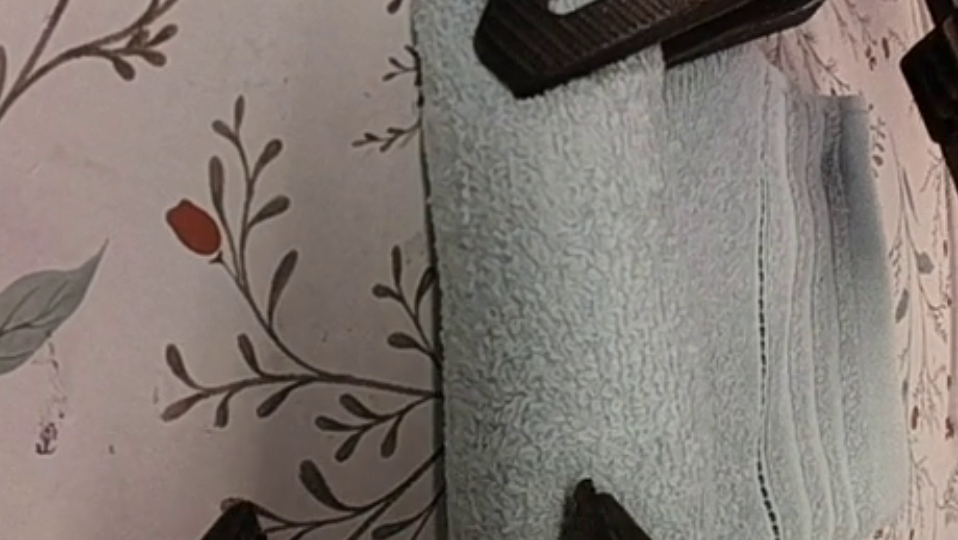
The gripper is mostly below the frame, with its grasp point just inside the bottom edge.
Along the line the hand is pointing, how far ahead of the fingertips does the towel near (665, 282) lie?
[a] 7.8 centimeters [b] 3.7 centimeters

b

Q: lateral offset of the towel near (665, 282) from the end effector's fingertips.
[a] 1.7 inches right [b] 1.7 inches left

a

